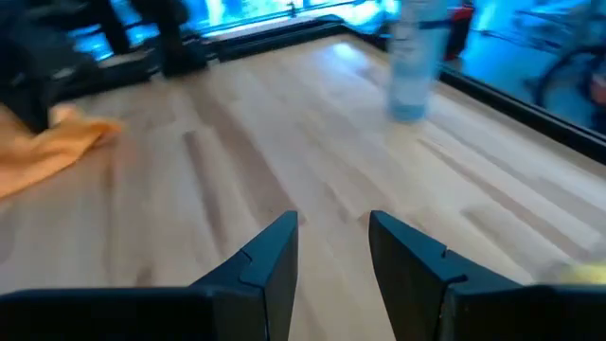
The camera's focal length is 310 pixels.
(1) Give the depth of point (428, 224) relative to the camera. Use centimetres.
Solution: 29.4 centimetres
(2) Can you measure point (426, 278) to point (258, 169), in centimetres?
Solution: 31.9 centimetres
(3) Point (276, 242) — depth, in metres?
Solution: 0.078 metres
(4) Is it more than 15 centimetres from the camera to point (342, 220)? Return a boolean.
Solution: true
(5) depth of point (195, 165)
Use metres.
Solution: 0.384 metres
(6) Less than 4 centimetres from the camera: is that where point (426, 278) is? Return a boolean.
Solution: false
